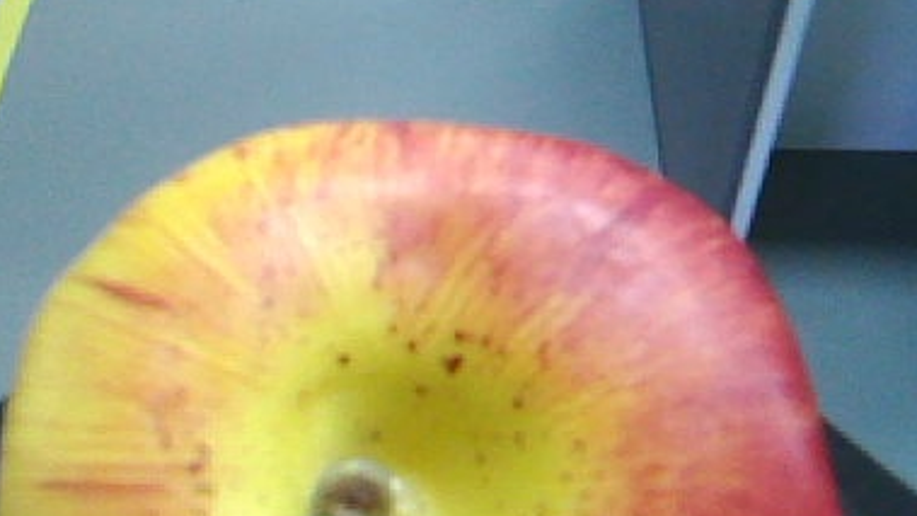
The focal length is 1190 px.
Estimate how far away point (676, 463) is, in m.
0.088
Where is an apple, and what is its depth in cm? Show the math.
Position in the image: (417, 463)
Opposite edges: (1, 450), (823, 450)
Apparent size = 823 - 1 = 822 px
True size: about 6.2 cm
Distance from the camera = focal length * true size / apparent size = 1190 * 6.2 / 822 = 9.0 cm
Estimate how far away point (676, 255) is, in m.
0.096
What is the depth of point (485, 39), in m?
1.802
